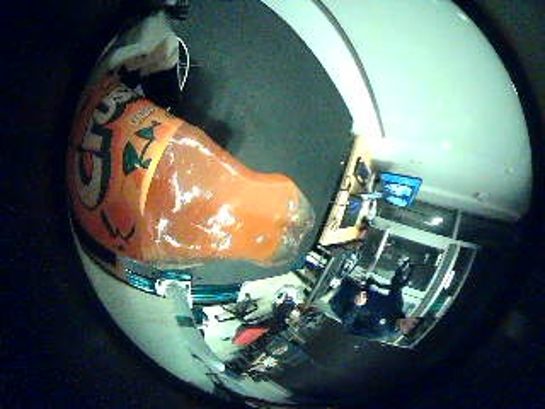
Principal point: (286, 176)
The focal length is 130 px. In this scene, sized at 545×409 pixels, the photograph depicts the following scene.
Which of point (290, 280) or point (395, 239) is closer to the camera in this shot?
point (290, 280)

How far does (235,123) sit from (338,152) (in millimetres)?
457

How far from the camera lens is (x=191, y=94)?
192mm

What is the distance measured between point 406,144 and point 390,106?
1.118 feet

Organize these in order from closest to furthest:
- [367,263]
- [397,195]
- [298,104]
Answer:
[298,104] < [397,195] < [367,263]

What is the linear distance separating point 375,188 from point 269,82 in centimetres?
181.6

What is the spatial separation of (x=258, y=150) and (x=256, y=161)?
0.027 m

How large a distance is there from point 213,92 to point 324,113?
1.329 ft

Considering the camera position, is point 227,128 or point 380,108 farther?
point 380,108

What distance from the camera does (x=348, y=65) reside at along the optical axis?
1.400ft

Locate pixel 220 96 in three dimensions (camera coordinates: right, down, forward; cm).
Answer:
(-17.7, -17.9, 23.7)

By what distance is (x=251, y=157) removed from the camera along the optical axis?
1.025 ft

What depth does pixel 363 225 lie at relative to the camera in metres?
1.391

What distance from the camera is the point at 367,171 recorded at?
108.5 centimetres

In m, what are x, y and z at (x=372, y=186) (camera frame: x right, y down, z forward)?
(0.903, 0.145, 1.440)

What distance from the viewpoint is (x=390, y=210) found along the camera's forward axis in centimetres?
274.2

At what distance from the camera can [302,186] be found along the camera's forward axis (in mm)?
448

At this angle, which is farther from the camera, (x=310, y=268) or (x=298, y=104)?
(x=310, y=268)

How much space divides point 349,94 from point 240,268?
87.0 centimetres

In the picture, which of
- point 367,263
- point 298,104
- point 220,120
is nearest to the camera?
point 220,120

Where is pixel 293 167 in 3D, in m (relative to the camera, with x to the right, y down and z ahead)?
(-0.013, -0.022, 0.412)

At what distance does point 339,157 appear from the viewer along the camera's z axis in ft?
1.968

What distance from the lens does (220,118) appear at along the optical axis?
0.248m
